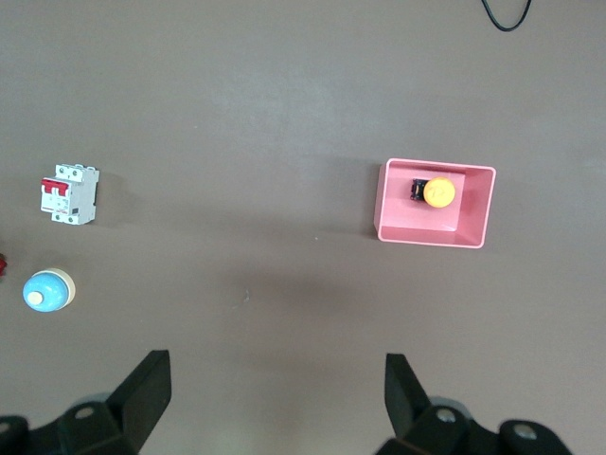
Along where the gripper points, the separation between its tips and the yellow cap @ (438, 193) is 30.9 centimetres.
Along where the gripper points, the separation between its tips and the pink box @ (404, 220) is 39.3 centimetres.
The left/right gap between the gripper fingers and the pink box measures 16.4 centimetres to the right.
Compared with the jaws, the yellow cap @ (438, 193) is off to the right.
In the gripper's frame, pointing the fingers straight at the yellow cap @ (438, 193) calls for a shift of 18.3 centimetres to the right and 6.9 centimetres up.
